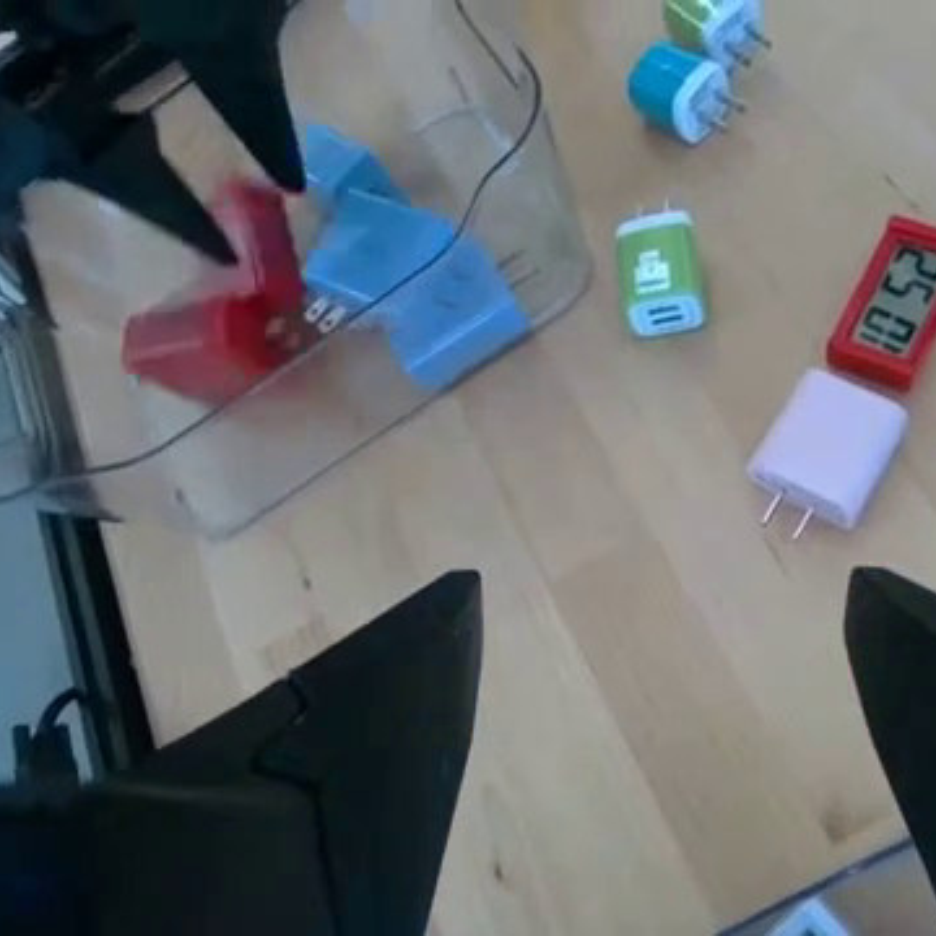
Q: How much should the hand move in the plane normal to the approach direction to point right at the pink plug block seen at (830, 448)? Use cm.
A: The in-plane displacement from the gripper axis to the pink plug block seen at (830, 448) amounts to 7.3cm right and 4.4cm down.
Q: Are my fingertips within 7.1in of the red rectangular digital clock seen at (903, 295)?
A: No.
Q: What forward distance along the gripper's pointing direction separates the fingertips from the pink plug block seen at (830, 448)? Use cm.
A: Roughly 18.7cm.
